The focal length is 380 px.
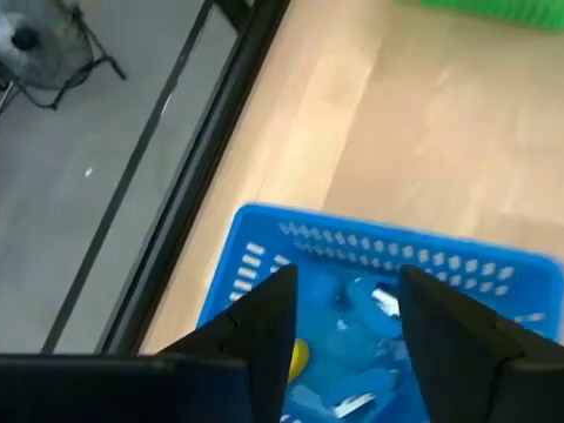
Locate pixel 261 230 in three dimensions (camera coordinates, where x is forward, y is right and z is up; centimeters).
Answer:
(21.3, -1.1, -1.1)

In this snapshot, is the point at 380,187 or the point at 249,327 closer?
the point at 249,327

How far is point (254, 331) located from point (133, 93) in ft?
6.648

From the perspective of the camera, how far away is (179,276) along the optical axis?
0.929 ft

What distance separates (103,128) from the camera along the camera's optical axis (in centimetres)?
187.7

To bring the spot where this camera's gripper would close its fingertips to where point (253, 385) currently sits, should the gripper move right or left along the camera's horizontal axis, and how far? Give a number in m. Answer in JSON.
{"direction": "left", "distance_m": 0.023}

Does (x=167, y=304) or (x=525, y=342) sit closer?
(x=525, y=342)

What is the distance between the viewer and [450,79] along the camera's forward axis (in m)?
0.237

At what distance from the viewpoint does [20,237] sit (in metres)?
1.871

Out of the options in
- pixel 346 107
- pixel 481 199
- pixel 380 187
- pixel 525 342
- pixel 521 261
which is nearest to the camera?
pixel 525 342

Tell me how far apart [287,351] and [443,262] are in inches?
4.30

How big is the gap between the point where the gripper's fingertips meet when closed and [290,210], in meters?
0.089

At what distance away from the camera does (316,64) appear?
29.3cm

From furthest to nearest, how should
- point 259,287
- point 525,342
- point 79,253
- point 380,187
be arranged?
1. point 79,253
2. point 380,187
3. point 259,287
4. point 525,342

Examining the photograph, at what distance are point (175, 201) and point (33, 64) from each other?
2058 mm

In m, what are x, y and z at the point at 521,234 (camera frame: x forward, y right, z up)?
(0.189, 0.125, -0.012)

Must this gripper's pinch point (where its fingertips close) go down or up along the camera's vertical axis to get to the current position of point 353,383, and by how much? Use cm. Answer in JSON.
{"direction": "down", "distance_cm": 7.3}

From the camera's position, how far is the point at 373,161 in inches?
9.56

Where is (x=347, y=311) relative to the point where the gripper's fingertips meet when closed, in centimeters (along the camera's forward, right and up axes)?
(10.8, 1.9, -3.8)

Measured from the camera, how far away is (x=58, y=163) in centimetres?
194.8

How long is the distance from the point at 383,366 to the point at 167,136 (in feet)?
5.236

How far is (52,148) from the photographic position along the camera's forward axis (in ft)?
6.610

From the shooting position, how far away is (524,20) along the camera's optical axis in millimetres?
221

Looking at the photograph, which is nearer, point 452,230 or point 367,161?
point 452,230

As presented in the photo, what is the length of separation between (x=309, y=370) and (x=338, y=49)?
227mm

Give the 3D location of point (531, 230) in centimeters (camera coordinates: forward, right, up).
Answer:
(18.7, 13.0, -1.0)
